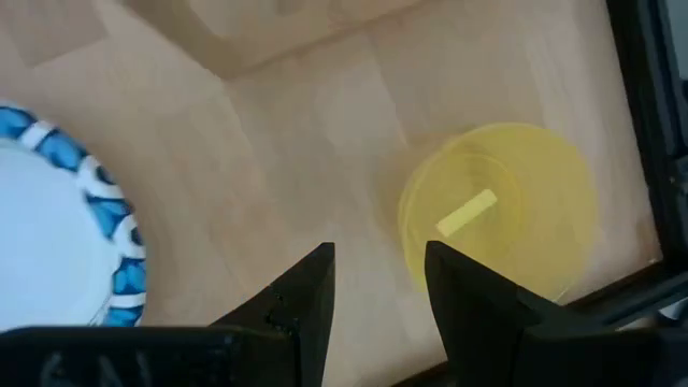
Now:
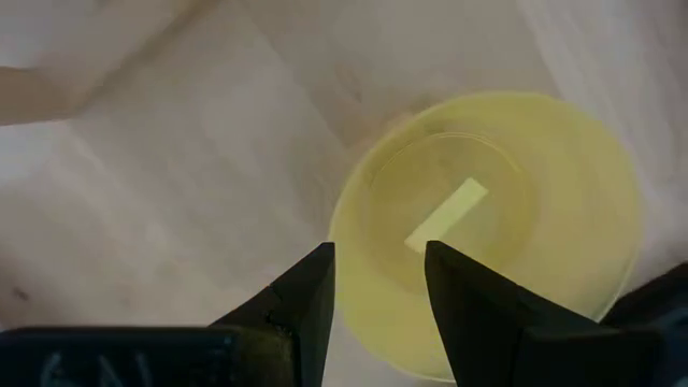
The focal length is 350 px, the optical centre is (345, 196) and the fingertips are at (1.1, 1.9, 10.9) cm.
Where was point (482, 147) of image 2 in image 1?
[497, 168]
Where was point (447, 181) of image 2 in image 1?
[472, 187]
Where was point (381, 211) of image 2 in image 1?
[424, 200]
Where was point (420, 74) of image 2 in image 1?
[468, 111]
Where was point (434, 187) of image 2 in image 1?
[463, 190]
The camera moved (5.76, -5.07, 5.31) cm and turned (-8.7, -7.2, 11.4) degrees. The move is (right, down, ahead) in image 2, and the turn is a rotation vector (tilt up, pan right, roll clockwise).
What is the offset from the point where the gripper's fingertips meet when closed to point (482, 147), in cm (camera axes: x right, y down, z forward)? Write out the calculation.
Same point in image 1: (497, 168)
Lens distortion: small
Corrected for the turn = (497, 168) rotated by (8.7, 7.2, -11.4) degrees = (543, 72)
Disparity in y = 72 − 147 = -75 px
Pixels from centre = 72 − 196 = -124 px
Depth = (focal length × move down − pixels from centre × move ahead) / disparity = (350 × (-5.07) − (-124) × 5.31) / (-75) = (-1774.5 − (-658.44)) / (-75) = -1116.06 / (-75) = 14.9 cm
Right of the camera = (x − centre x) × depth / focal length = (482 − 345) × 14.9 / 350 = 5.8 cm
Down from the camera = (y − centre y) × depth / focal length = (147 − 196) × 14.9 / 350 = -2.1 cm
From the fingertips = (right, down, depth) − fingertips = (5.8, -2.1, 14.9) − (1.1, 1.9, 10.9) = (4.7, -4.0, 4.0) cm
Between the fingers? no
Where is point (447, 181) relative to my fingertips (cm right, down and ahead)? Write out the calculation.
Same point in image 1: (472, 187)
Lens distortion: small
Corrected for the turn = (472, 187) rotated by (8.7, 7.2, -11.4) degrees = (517, 100)
Disparity in y = 100 − 181 = -81 px
Pixels from centre = 100 − 196 = -96 px
Depth = (focal length × move down − pixels from centre × move ahead) / disparity = (350 × (-5.07) − (-96) × 5.31) / (-81) = (-1774.5 − (-509.76)) / (-81) = -1264.74 / (-81) = 15.6 cm
Right of the camera = (x − centre x) × depth / focal length = (447 − 345) × 15.6 / 350 = 4.5 cm
Down from the camera = (y − centre y) × depth / focal length = (181 − 196) × 15.6 / 350 = -0.7 cm
From the fingertips = (right, down, depth) − fingertips = (4.5, -0.7, 15.6) − (1.1, 1.9, 10.9) = (3.4, -2.6, 4.7) cm
Between the fingers? no
